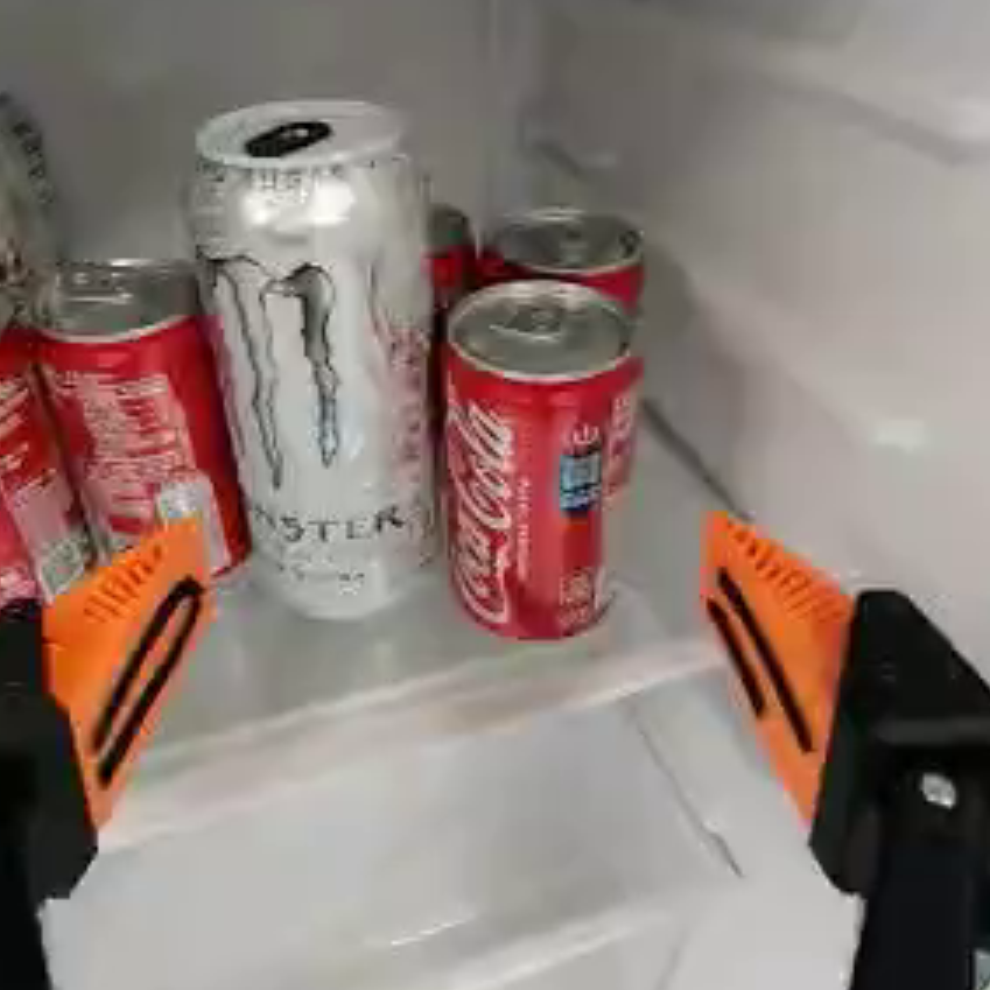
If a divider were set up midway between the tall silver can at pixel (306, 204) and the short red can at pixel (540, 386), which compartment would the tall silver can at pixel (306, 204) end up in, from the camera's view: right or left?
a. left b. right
a
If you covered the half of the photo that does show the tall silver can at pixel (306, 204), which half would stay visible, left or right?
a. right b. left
a
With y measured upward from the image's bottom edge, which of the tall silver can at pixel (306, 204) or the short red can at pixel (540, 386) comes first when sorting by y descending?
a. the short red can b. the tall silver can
b
